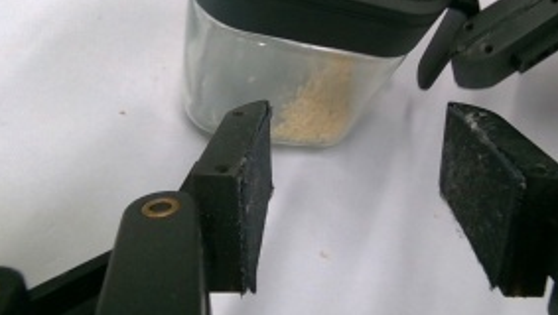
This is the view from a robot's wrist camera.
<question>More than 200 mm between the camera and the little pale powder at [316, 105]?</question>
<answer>No</answer>
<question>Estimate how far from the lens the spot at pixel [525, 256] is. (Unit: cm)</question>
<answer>7.3 cm</answer>
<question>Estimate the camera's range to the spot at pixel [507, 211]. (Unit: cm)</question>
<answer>7.2 cm</answer>
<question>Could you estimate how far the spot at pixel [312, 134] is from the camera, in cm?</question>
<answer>17.1 cm</answer>
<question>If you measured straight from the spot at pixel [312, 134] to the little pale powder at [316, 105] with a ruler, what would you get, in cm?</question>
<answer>2.2 cm</answer>
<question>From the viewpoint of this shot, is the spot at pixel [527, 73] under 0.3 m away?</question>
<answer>Yes</answer>
